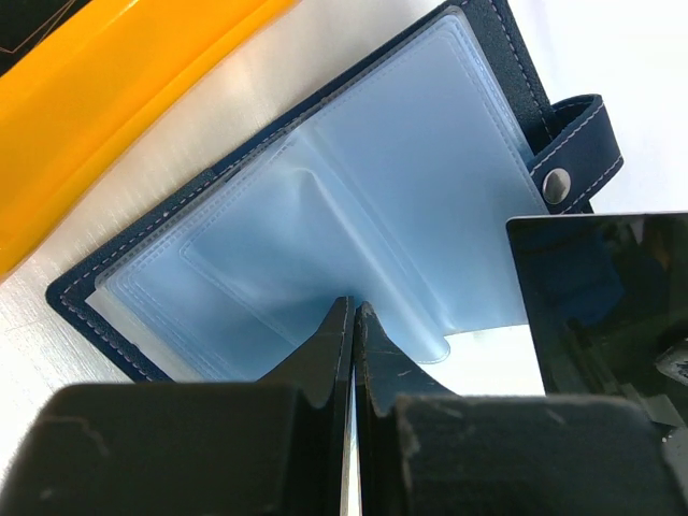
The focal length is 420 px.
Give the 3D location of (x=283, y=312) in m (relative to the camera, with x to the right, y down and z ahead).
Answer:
(-0.022, 0.018, 0.140)

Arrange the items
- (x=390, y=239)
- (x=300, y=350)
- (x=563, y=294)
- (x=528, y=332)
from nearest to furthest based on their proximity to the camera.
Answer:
(x=300, y=350), (x=563, y=294), (x=390, y=239), (x=528, y=332)

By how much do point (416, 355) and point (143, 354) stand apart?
9.3 centimetres

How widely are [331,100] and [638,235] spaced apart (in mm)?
90

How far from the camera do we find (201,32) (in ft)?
0.314

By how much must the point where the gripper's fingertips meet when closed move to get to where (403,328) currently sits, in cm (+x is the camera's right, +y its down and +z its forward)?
(1.9, 0.6, 0.3)

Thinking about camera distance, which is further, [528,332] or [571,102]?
[528,332]

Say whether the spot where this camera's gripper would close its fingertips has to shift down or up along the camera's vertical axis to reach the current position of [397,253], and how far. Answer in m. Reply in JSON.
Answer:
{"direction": "up", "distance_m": 0.021}

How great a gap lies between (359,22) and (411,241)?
79mm

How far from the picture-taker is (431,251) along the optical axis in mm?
138

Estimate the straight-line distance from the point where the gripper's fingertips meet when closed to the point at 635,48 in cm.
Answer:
19.3

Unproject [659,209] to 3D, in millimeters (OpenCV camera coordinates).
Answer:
(170, -27, 227)

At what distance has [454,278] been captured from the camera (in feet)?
0.462

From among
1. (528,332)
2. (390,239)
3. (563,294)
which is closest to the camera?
(563,294)

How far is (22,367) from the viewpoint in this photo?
4.61 inches

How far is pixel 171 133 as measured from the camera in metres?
0.125

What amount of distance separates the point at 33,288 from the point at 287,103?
0.093 m

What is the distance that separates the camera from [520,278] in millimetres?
121

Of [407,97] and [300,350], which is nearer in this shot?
[300,350]

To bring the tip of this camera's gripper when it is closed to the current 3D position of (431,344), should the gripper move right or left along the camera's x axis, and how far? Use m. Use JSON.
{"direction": "right", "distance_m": 0.030}

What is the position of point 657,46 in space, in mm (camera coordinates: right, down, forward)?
(156, -107, 210)

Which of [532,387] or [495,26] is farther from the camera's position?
[532,387]

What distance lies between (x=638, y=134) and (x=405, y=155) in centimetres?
16.0

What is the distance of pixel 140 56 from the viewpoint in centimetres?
8.8

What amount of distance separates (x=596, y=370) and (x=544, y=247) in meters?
0.045

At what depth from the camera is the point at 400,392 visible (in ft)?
0.240

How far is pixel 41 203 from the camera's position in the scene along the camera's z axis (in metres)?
0.088
